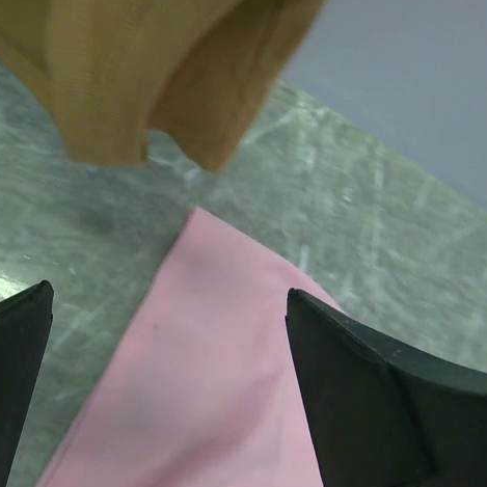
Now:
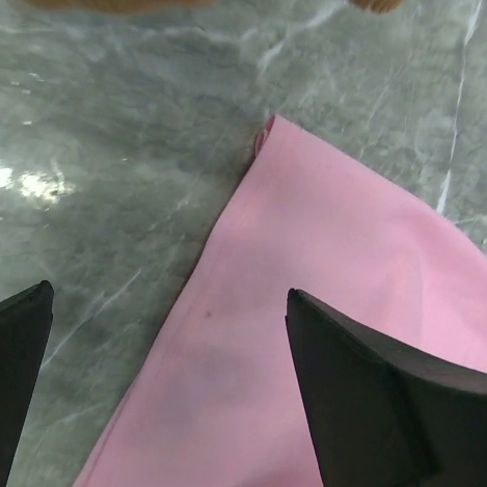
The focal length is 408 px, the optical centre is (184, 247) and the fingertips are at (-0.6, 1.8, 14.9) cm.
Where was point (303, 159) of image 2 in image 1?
[214, 232]
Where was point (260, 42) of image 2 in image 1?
[186, 164]
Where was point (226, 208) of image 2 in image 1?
[166, 259]
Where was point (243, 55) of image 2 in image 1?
[177, 172]
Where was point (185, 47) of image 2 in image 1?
[142, 165]
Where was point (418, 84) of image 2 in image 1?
[282, 193]
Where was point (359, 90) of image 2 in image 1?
[247, 195]
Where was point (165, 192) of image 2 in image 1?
[128, 248]
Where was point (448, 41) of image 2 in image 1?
[296, 169]
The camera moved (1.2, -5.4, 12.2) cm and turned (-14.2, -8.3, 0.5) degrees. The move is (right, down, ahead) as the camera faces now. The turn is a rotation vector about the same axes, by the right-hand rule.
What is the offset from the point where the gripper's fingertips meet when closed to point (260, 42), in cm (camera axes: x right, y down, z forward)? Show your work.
Match in image 1: (186, 164)
Lens distortion: small
Without the rotation = (186, 164) rotated by (14.2, 8.3, -0.5) degrees = (247, 48)
Shift in x = 247 - 260 = -13 px
Pixels from centre = 247 - 184 = 63 px
Depth = (focal length · move right - pixels from centre · move ahead) / shift = (408 · 1.2 - 63 · 12.2) / (-13) = (489.6 - 768.6) / (-13) = -279 / (-13) = 21.5 cm
Right of the camera ≈ 4.0 cm
Down from the camera ≈ -11.0 cm
Offset = (right, down, depth) - fingertips = (4.0, -11.0, 21.5) - (-0.6, 1.8, 14.9) = (4.6, -12.8, 6.6) cm
Between the fingers? no
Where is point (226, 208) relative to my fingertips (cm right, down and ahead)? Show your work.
Match in image 1: (166, 259)
Lens distortion: small
Without the rotation = (166, 259) rotated by (14.2, 8.3, -0.5) degrees = (225, 156)
Shift in y = 156 - 208 = -52 px
Pixels from centre = 156 - 247 = -91 px
Depth = (focal length · move down - pixels from centre · move ahead) / shift = (408 · (-5.4) - (-91) · 12.2) / (-52) = (-2203.2 - (-1110.2)) / (-52) = -1093 / (-52) = 21.0 cm
Right of the camera = (x - centre x) · depth / focal length = (226 - 184) · 21.0 / 408 = 2.2 cm
Down from the camera = (y - centre y) · depth / focal length = (208 - 247) · 21.0 / 408 = -2.0 cm
Offset = (right, down, depth) - fingertips = (2.2, -2.0, 21.0) - (-0.6, 1.8, 14.9) = (2.8, -3.8, 6.1) cm
Between the fingers? no
